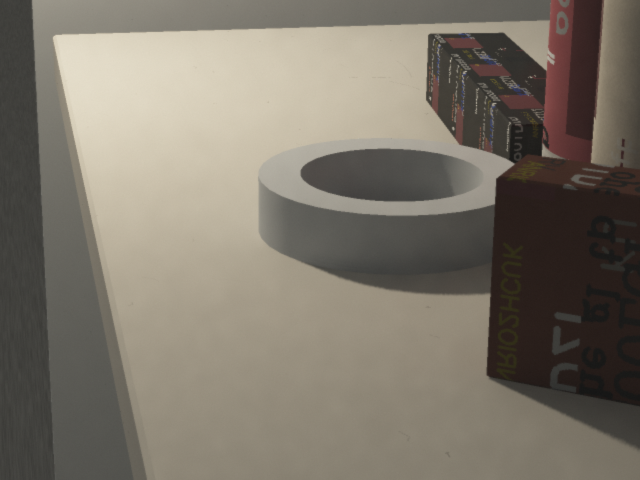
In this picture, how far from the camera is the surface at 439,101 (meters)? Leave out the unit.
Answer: 0.831
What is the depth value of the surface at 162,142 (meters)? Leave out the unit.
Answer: 0.784
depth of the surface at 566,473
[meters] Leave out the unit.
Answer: 0.456
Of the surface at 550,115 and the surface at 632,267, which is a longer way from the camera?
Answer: surface at 550,115
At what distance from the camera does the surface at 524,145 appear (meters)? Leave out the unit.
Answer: 0.680
